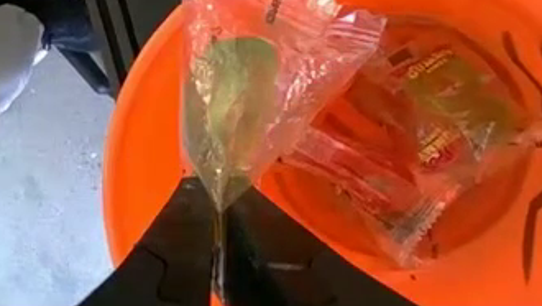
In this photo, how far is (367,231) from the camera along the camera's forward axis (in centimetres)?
24.0

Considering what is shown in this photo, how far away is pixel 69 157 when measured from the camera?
4.157 ft

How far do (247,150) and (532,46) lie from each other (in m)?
0.117

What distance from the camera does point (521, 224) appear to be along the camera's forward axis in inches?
8.86

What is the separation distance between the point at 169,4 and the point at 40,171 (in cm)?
117.9

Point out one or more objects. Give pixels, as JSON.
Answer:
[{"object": "clear-wrapped greenish candy", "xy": [255, 68]}]

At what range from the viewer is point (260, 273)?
2.85 inches

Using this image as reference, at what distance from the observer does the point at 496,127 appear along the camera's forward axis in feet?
0.681

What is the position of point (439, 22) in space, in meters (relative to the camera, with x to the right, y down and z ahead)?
(0.063, -0.051, 0.217)

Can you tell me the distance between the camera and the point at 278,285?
6.7 centimetres

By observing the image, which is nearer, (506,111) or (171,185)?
(171,185)

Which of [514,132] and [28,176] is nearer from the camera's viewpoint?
[514,132]

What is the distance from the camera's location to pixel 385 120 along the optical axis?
22.9 cm

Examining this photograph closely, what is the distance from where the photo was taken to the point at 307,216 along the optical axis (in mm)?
240

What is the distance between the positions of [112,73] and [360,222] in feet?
0.483

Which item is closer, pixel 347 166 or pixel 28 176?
pixel 347 166

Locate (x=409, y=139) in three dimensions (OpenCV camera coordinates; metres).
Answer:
(0.054, -0.006, 0.226)

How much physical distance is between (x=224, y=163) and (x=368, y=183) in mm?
137
